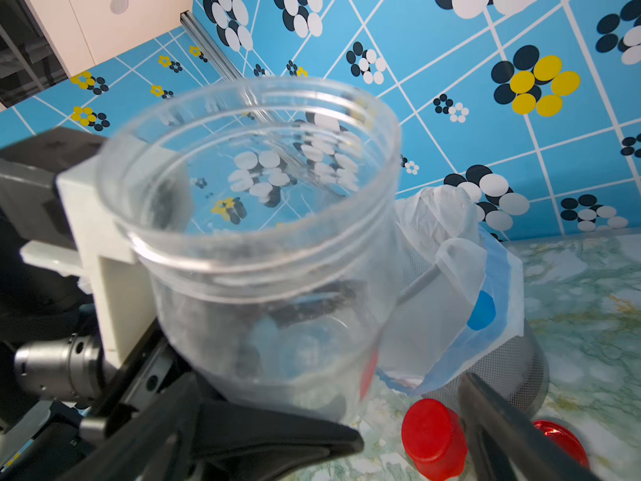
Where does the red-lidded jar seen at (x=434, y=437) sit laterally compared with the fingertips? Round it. 5 inches right, more or less.
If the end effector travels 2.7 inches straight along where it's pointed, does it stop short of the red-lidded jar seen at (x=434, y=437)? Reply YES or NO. YES
